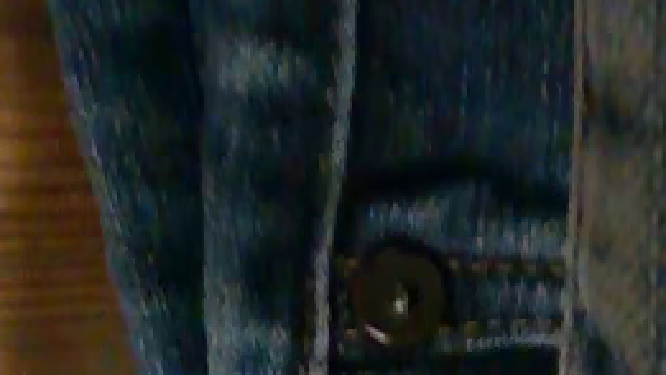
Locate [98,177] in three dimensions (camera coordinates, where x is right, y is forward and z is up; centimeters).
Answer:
(-2.2, 8.4, 0.1)

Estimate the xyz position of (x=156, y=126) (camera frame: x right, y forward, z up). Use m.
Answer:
(-0.016, 0.082, 0.005)

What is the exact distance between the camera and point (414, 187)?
72 millimetres

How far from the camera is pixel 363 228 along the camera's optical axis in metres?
0.072

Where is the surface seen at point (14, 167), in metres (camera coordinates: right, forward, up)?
(-0.031, 0.088, 0.002)

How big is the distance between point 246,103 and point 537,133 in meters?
0.025

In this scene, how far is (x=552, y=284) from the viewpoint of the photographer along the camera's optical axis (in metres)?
0.072

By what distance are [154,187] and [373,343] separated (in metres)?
0.026

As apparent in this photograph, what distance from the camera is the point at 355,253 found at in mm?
72

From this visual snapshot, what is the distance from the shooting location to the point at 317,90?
72 mm

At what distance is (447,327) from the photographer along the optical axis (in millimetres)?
72

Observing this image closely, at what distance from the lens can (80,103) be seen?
0.270 ft

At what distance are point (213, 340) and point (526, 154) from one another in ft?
0.112

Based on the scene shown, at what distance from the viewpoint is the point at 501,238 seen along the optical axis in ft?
0.236

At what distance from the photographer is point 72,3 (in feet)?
0.261
